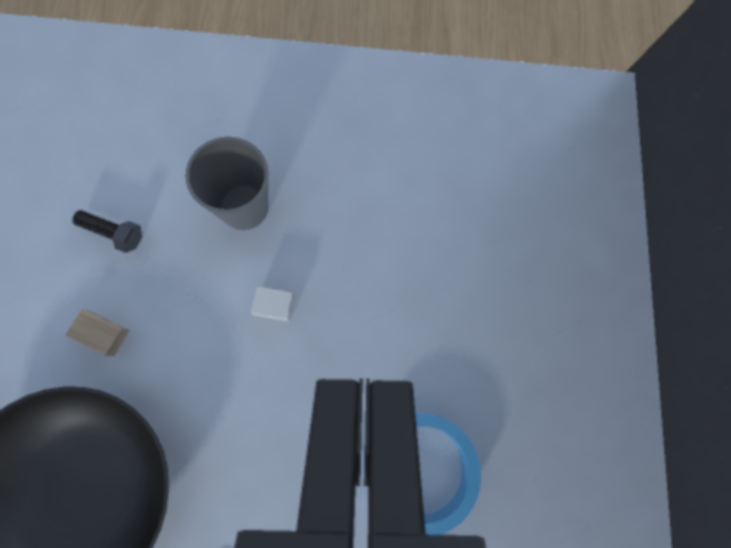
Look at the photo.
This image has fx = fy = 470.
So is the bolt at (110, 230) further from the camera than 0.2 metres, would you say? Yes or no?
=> yes
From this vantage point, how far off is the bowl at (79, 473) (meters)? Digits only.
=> 0.395
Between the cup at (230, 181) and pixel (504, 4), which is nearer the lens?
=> cup at (230, 181)
